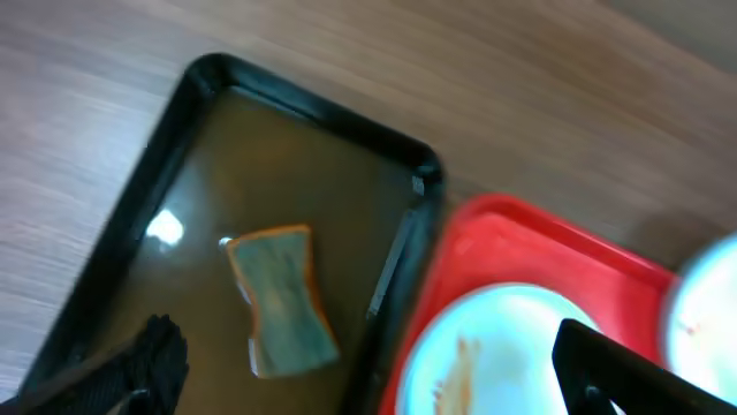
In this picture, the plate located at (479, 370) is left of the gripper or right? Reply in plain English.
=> To grasp the plate located at (479, 370), the jaws have to slide right.
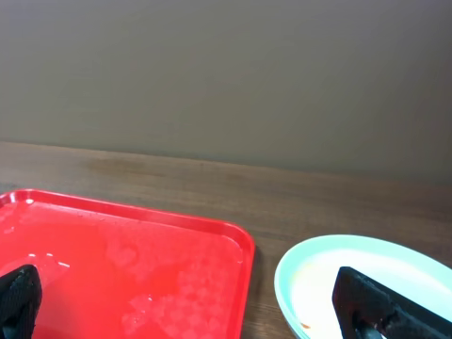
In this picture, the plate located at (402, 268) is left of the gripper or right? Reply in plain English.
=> To grasp the plate located at (402, 268), the jaws have to slide right.
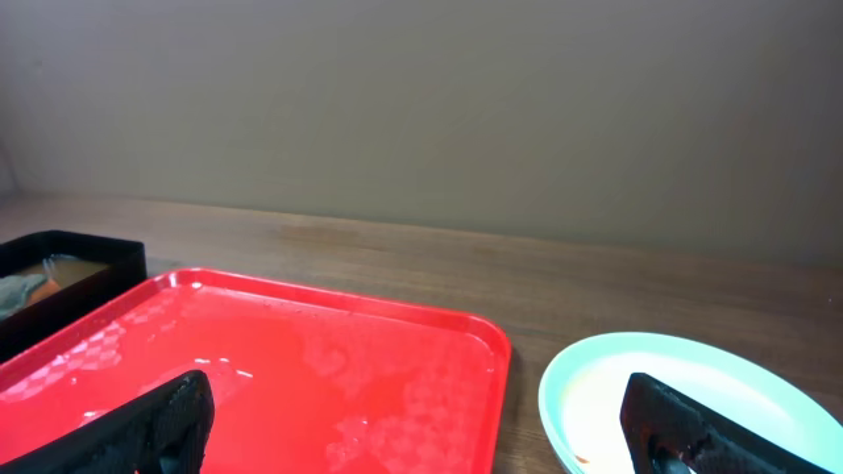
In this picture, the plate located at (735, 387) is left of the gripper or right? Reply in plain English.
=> To grasp the plate located at (735, 387), the jaws have to slide right.
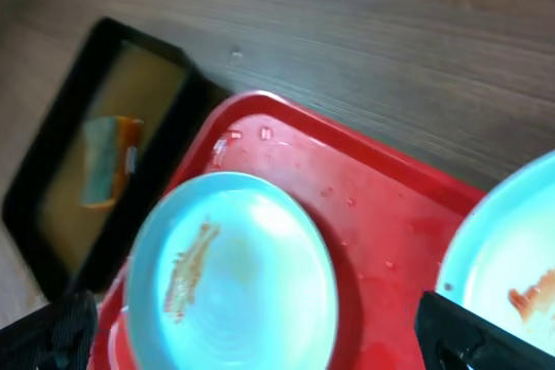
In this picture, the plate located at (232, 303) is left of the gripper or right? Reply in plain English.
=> To grasp the plate located at (232, 303), the jaws have to slide left.
